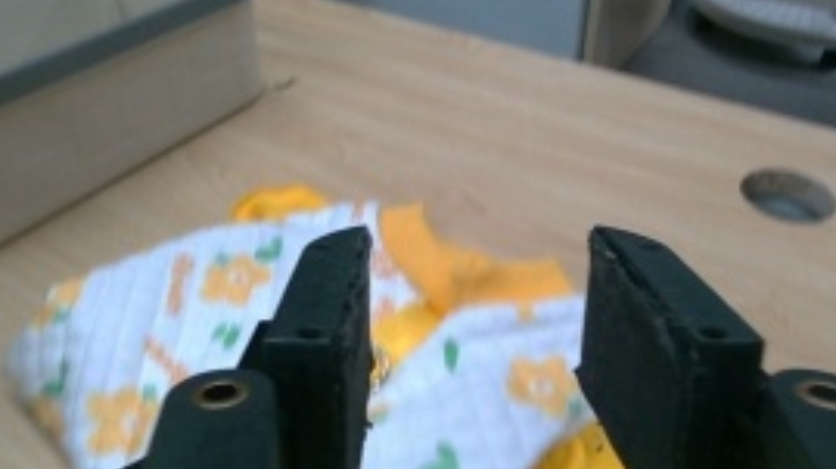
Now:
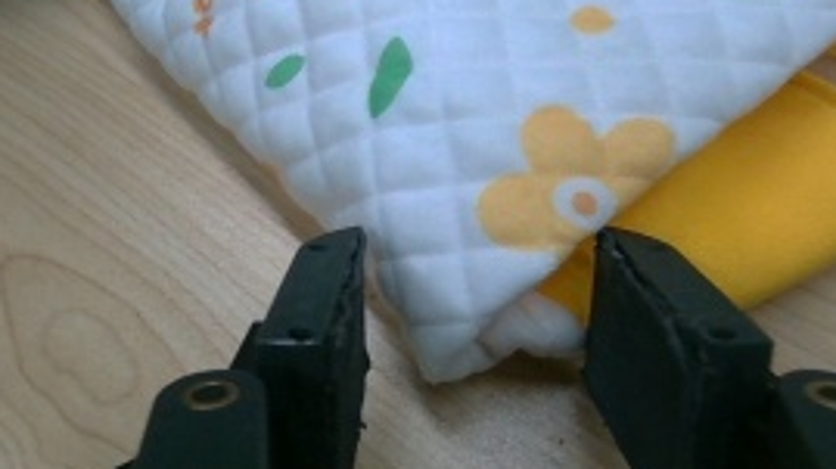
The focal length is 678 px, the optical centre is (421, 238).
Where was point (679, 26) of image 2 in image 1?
out of view
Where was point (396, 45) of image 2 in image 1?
out of view
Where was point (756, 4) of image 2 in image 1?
out of view
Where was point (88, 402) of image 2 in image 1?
out of view
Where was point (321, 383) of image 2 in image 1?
on the gripper
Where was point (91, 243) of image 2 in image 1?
out of view
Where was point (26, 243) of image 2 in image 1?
out of view
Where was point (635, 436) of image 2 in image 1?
on the gripper
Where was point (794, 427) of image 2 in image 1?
on the gripper
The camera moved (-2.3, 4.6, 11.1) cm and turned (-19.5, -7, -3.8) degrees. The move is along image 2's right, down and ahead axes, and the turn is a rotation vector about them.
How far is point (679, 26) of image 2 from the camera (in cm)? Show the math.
Same point in image 1: out of view, so can't triangulate
Depth by eye ≈ 11.1 cm
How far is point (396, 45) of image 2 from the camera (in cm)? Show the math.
Same point in image 1: out of view, so can't triangulate
Depth by eye ≈ 11.3 cm
